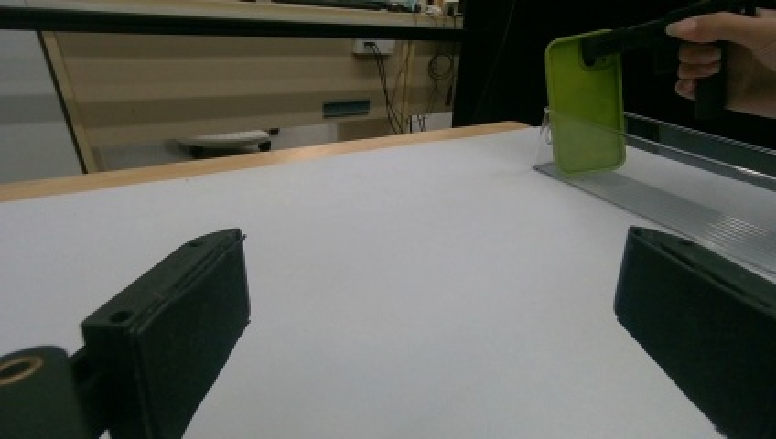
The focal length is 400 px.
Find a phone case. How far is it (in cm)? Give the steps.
Pixel: (582, 86)
Edges: (550, 105), (621, 99)
Apparent span = √((621 − 550)² + (105 − 99)²) = 71 px
Physical span ≈ 7.7 cm
Depth = focal length × physical span / apparent span = 400 × 7.7 / 71 = 43.4 cm
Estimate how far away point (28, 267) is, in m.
0.252
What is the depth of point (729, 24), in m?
0.340
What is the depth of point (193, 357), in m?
0.070
